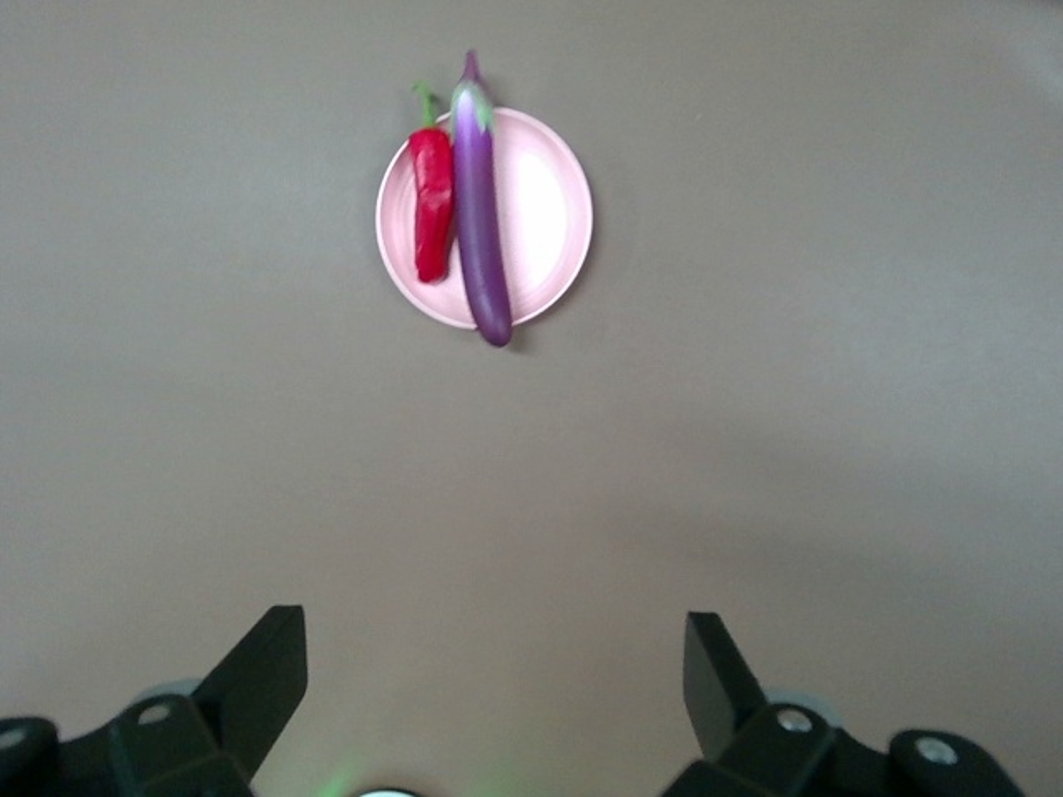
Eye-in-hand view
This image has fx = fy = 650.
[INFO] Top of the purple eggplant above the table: 6.1 centimeters
